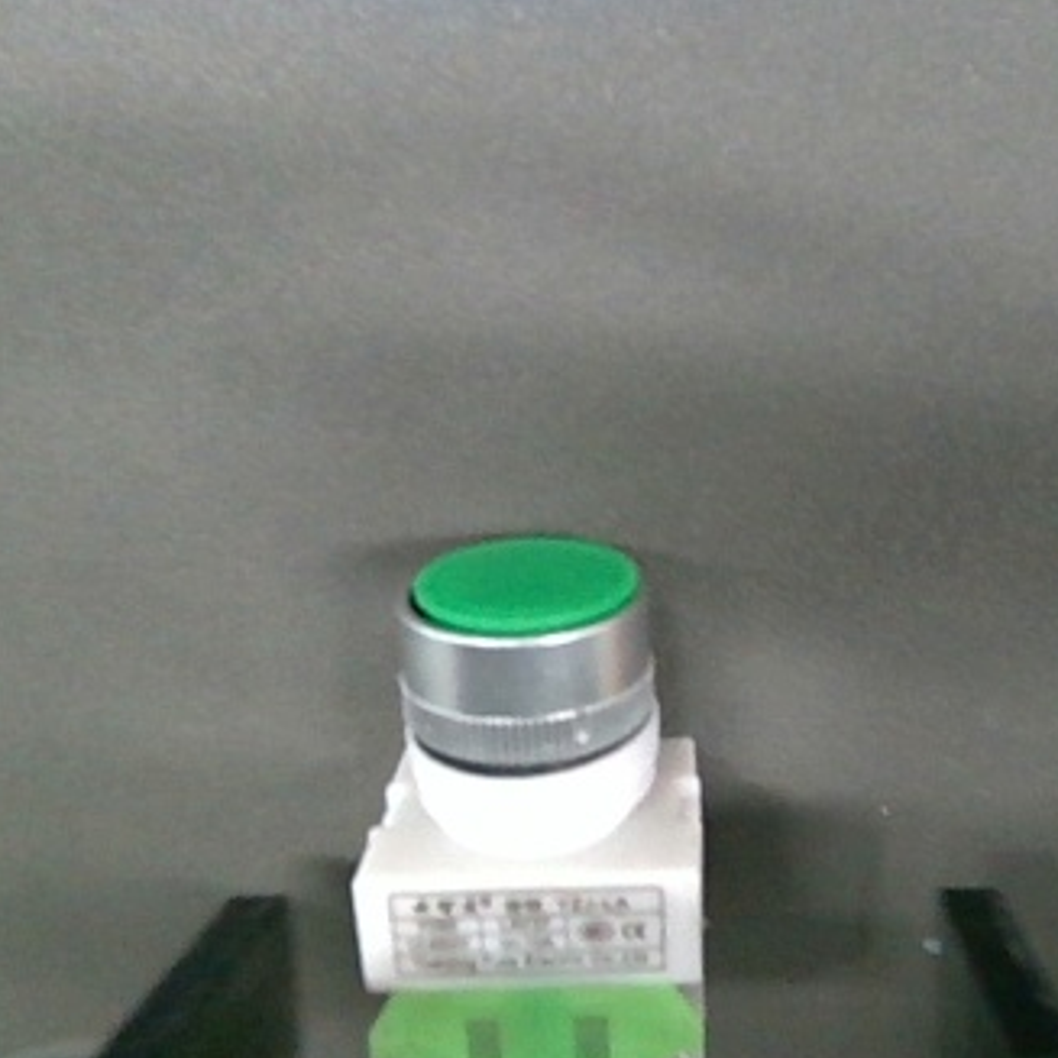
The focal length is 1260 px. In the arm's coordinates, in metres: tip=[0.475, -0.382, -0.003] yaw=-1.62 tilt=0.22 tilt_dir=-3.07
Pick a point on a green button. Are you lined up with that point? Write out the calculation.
Green button: pixel (506, 584)
Spot straight below the gripper: (620, 989)
Error right in the image: about -0.010 m
Error up in the image: about 0.062 m
Image right, in the arm's axes = (cos(yaw), sin(yaw)) = (cos(-1.62), sin(-1.62)) = (-0.049, -0.999)
Image up, in the arm's axes = (-sin(yaw), cos(yaw)) = (0.999, -0.049)
Move = error right * image right + error up * image up = -0.010 * (-0.049, -0.999) + 0.062 * (0.999, -0.049) = (0.062, 0.007) m
Target = tip + move = (0.475, -0.382) + (0.062, 0.007) = (0.537, -0.375) m
Length of the move = sqrt(0.062^2 + 0.007^2) = 0.062 m
Lined up (within 0.02 m)? 0.062 >= 0.02, so no
